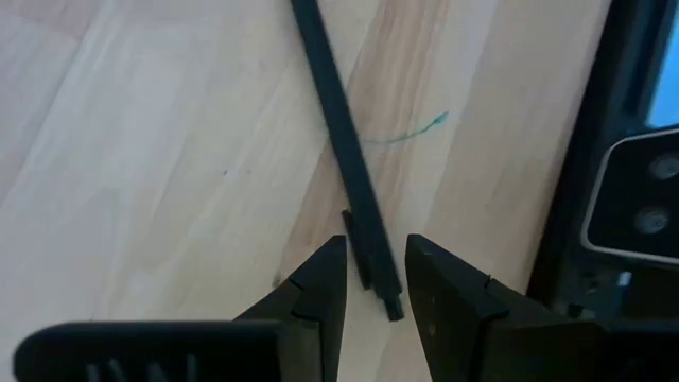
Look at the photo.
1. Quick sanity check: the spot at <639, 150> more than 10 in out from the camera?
no
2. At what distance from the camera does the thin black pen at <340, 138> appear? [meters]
Close to 0.127 m.
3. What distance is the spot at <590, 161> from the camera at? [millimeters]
It's about 133 mm away.
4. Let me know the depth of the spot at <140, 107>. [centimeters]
12.3 cm from the camera.
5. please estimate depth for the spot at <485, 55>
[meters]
Maybe 0.142 m.
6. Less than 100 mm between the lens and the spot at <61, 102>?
no
